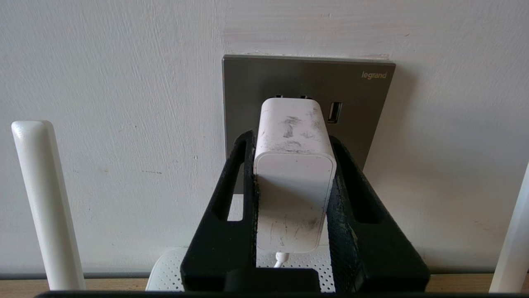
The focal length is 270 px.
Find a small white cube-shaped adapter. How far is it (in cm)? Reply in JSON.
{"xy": [294, 162], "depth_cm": 9.6}
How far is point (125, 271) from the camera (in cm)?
23.8
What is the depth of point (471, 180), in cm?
19.3
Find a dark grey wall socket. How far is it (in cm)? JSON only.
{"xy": [346, 84], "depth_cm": 14.1}
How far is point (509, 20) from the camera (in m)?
0.140
